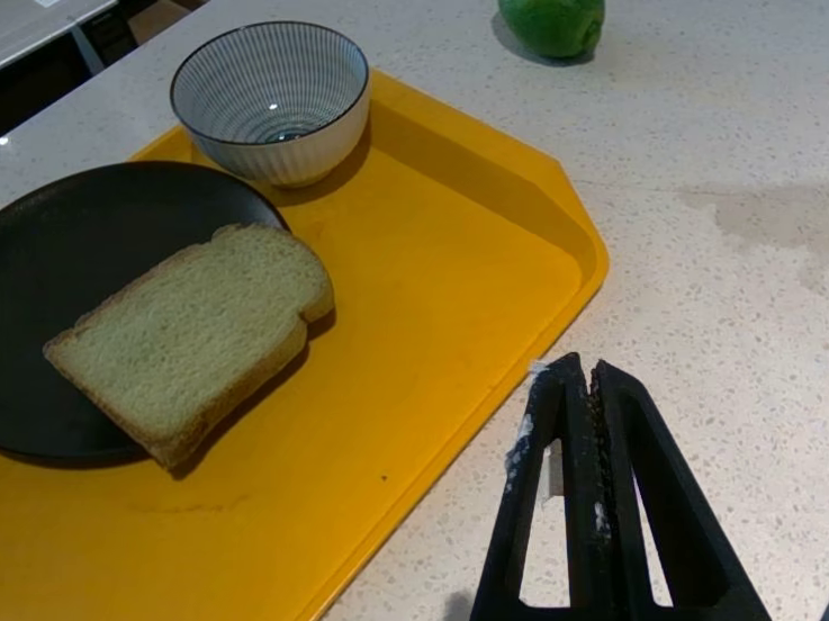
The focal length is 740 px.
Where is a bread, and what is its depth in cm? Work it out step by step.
Position in the image: (192, 331)
Opposite edges: (105, 413), (291, 235)
Size in the image = sqrt((291 - 105)**2 + (413 - 235)**2) = 257 px
True size ~ 13.3 cm
Distance = focal length * true size / size in the image = 740 * 13.3 / 257 = 38.3 cm
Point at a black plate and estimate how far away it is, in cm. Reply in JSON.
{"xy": [25, 282], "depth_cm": 42.1}
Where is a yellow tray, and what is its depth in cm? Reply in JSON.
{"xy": [474, 248], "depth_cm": 45.3}
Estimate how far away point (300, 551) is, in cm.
35.5
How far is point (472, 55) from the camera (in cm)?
55.0
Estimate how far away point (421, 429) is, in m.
0.388
